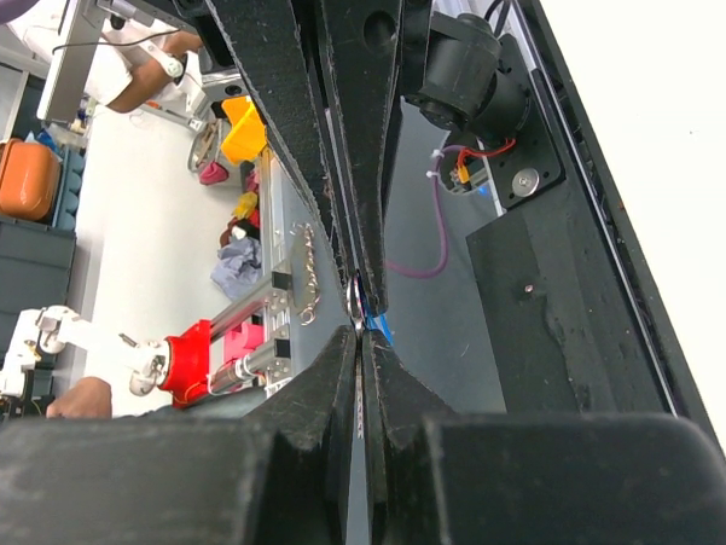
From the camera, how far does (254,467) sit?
0.04m

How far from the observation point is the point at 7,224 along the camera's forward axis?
185.3cm

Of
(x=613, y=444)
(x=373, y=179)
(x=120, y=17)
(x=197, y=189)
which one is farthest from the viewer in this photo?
(x=197, y=189)

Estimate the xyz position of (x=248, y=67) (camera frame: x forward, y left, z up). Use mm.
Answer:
(116, 28, 50)

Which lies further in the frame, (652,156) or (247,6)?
(652,156)

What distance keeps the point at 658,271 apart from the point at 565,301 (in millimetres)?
78

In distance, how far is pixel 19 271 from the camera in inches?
71.44

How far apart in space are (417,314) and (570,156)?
0.23 metres

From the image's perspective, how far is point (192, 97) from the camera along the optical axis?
1.34m

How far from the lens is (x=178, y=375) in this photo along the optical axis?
0.90 meters

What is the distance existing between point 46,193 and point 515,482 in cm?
245.9

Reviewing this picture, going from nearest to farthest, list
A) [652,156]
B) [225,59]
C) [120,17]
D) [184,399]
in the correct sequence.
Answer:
[225,59] → [652,156] → [120,17] → [184,399]

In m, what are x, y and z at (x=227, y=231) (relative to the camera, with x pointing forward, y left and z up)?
(2.488, 0.704, 0.214)

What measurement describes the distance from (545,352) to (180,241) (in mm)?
2266

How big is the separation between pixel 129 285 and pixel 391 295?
74.59 inches

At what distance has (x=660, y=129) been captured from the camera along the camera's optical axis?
38.2 cm

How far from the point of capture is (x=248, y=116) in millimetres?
885

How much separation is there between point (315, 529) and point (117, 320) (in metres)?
2.26

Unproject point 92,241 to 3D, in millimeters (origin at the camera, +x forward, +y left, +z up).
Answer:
(2126, 1210, 140)

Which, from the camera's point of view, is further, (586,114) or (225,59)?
(586,114)

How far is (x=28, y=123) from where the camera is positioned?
245.9 cm

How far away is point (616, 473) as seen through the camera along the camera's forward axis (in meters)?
0.03

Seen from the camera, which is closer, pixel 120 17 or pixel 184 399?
pixel 120 17
